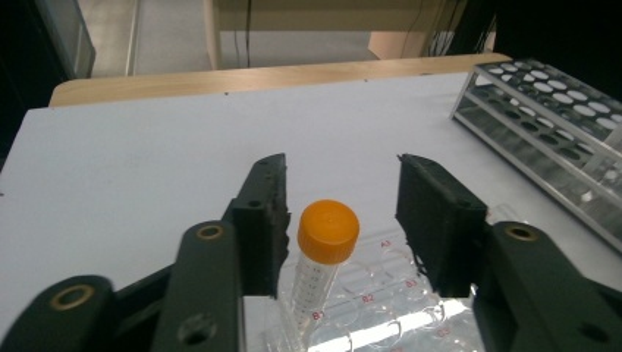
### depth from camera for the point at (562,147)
30.1 cm

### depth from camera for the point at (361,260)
24.1 cm

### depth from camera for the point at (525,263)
6.3 cm

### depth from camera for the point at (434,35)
175.9 cm

